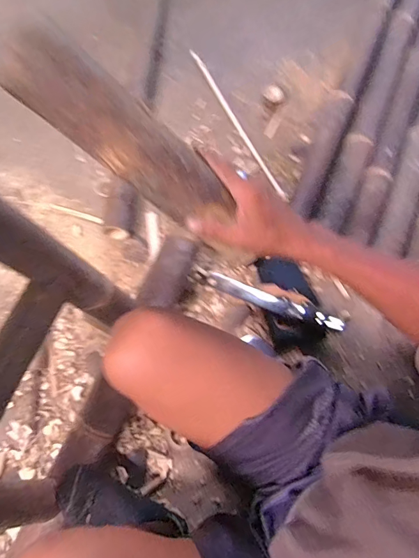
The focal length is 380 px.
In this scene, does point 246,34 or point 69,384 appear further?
point 246,34

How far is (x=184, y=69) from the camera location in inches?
44.73

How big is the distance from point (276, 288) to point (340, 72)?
673mm

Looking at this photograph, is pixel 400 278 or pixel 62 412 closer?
pixel 400 278

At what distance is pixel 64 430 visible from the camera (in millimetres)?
759

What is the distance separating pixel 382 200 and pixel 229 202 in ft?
1.91

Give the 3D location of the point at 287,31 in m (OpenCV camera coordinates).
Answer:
(0.240, -0.767, 1.188)

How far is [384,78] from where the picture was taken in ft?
3.35

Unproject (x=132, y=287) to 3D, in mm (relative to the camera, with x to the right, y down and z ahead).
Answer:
(-176, 20, 875)

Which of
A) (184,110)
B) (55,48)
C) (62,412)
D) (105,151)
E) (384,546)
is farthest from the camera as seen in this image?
(184,110)

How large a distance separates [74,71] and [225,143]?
0.74 metres

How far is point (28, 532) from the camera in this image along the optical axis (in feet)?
2.08

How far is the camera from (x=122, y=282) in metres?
0.88

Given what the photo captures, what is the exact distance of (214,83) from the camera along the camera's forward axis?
3.674 ft

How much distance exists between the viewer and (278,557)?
1.190ft

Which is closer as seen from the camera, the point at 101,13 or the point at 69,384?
the point at 69,384

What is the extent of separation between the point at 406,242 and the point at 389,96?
409 mm

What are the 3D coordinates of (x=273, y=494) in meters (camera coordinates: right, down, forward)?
(0.075, 0.255, 0.454)

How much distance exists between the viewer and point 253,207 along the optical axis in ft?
1.43

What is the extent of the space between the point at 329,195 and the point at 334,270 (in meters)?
0.51

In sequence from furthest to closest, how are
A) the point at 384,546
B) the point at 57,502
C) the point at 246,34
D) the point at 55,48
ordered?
the point at 246,34, the point at 57,502, the point at 55,48, the point at 384,546

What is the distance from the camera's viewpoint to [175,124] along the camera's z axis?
106.3 cm

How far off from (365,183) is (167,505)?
802 mm
